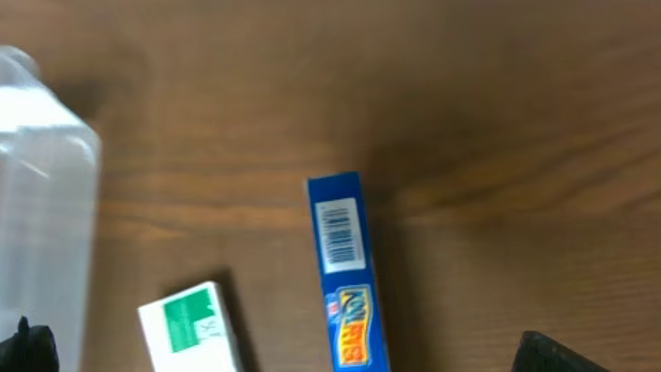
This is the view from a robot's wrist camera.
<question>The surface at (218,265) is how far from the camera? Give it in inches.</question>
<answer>12.5in</answer>
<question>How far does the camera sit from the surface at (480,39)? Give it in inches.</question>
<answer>13.9in</answer>
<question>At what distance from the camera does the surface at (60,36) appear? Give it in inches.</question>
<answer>15.4in</answer>
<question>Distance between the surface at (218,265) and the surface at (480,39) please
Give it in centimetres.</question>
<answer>25.1cm</answer>
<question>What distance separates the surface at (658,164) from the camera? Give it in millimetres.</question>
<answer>315mm</answer>
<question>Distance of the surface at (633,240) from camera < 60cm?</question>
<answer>Yep</answer>
